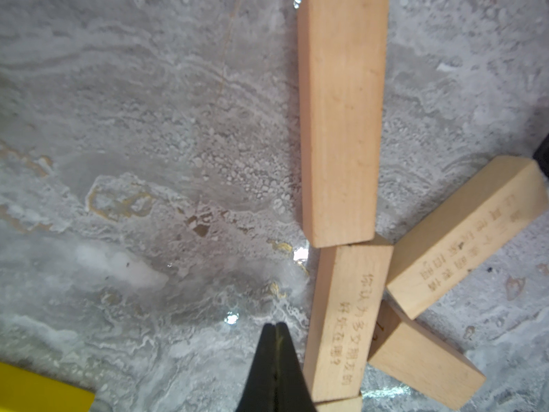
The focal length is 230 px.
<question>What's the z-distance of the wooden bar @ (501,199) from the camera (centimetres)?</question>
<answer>approx. 9.3 centimetres</answer>
